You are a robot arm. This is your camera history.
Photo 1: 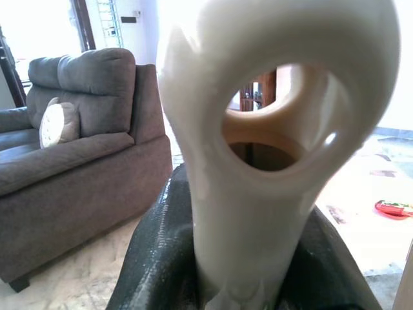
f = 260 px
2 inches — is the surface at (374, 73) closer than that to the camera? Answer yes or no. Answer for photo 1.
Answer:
no
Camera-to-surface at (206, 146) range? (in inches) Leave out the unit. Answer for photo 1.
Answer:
2.7
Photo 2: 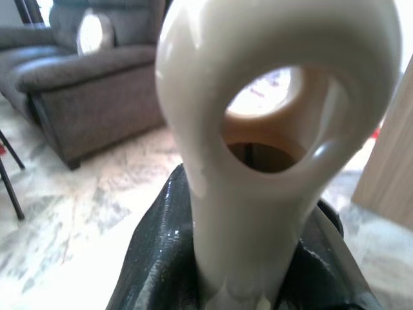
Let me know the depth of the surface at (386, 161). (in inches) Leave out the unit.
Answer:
35.7
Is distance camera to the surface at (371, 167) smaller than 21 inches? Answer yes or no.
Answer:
no
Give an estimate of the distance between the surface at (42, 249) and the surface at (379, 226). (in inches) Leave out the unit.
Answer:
47.5
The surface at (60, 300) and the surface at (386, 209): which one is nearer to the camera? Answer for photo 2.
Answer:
surface at (60, 300)
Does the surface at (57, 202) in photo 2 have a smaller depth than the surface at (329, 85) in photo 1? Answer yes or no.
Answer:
no
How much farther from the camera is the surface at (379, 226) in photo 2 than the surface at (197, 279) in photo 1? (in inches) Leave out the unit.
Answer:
34.9
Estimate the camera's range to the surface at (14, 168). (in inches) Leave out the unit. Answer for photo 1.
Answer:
33.5
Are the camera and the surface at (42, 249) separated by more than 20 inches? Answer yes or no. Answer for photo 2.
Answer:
yes
